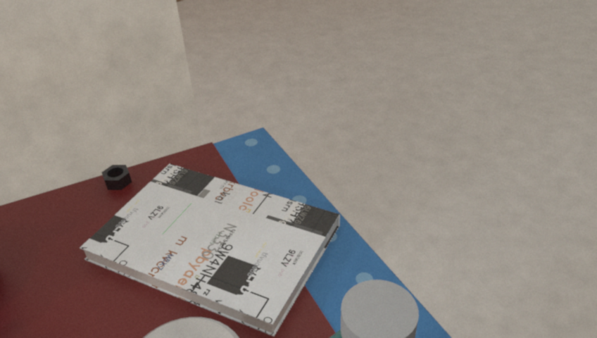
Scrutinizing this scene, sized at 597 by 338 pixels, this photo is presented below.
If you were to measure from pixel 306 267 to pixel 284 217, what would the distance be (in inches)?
2.51

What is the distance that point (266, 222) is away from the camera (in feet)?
1.60

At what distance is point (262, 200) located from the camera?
0.51m

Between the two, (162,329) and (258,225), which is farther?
(258,225)

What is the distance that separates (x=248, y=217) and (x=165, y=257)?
82mm

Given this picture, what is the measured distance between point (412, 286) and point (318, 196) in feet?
3.71

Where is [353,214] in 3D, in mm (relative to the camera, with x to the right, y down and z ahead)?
(187, 156, 1829)

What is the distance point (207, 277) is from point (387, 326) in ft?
0.86

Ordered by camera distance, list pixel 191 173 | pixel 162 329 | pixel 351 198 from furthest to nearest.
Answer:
pixel 351 198 > pixel 191 173 > pixel 162 329

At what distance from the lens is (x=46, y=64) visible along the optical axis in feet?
2.67

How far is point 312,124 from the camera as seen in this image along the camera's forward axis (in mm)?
2271

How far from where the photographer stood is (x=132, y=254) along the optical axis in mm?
462

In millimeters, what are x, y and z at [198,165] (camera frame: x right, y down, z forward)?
(-110, -4, 584)

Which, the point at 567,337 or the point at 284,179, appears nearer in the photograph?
the point at 284,179

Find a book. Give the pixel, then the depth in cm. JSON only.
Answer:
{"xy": [216, 245], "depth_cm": 46.7}

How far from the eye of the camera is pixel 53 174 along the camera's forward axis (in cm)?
91.8

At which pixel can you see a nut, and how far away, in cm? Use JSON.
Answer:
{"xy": [117, 177], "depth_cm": 55.1}

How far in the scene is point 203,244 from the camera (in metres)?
0.47

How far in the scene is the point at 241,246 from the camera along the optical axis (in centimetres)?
46.5
